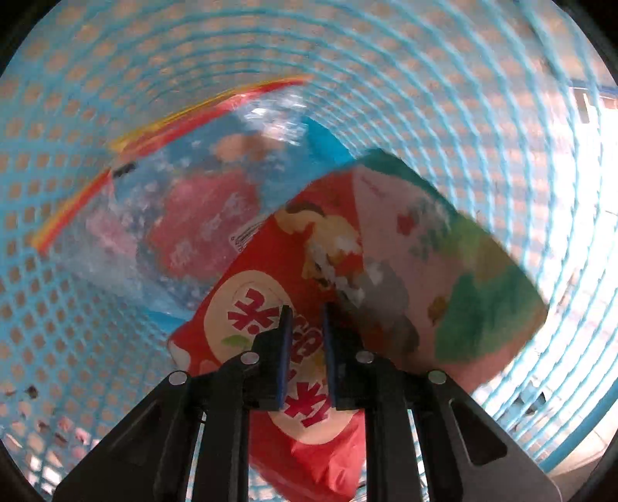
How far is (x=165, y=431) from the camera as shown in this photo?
0.126 ft

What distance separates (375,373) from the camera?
6.6 centimetres

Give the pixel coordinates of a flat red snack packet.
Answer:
(270, 317)

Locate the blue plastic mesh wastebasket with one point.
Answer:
[116, 58]

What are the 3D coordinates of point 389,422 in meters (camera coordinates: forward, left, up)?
(0.046, -0.021, -0.042)

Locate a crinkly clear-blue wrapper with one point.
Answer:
(174, 216)

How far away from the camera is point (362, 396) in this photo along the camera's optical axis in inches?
2.46

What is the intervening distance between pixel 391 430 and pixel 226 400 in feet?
0.143

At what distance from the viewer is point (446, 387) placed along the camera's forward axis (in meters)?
0.057

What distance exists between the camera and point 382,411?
0.167ft

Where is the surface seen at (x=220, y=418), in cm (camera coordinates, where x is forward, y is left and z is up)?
(4.6, 2.1, -4.1)

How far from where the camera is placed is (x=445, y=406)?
4.9 cm

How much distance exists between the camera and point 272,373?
0.071 m

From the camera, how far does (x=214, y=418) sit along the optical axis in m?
0.046

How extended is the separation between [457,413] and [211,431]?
70 mm
